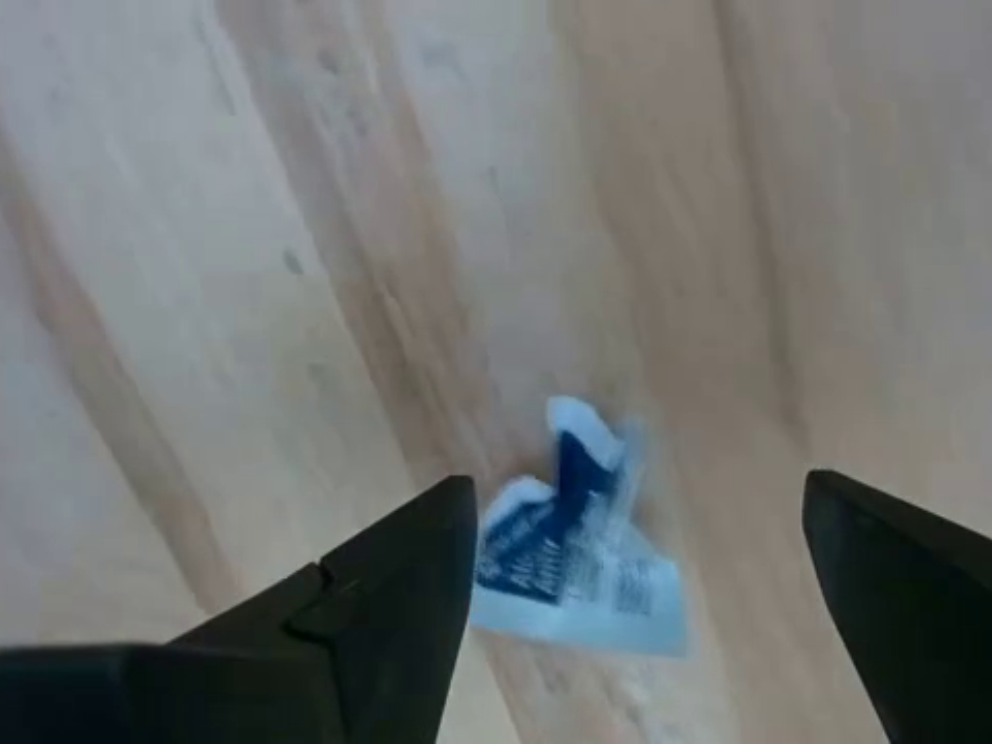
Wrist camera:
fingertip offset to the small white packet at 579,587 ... Left 9 mm, then down 24 mm, then forward 8 mm.
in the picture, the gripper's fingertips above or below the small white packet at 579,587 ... Above.
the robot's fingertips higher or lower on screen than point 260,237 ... Lower.
